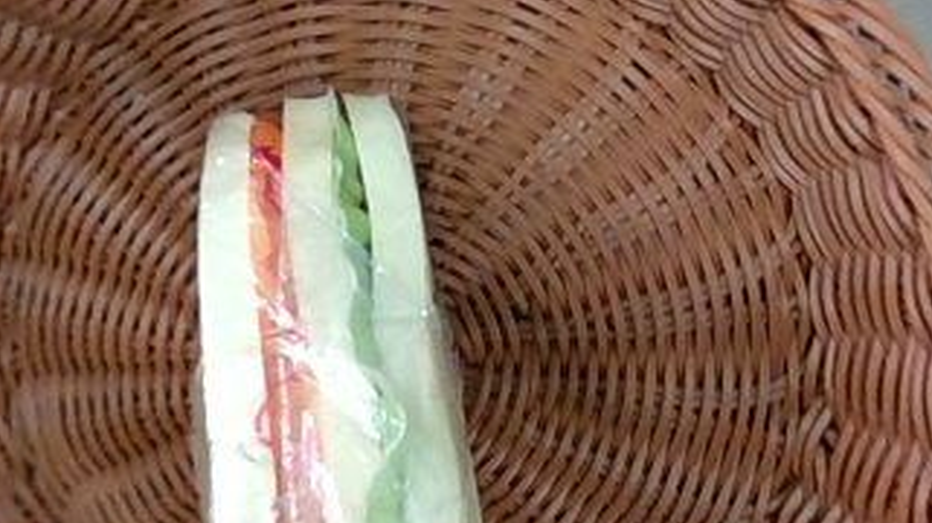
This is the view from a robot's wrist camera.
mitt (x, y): can't see any mitt
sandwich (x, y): (332, 475)
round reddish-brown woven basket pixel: (724, 169)
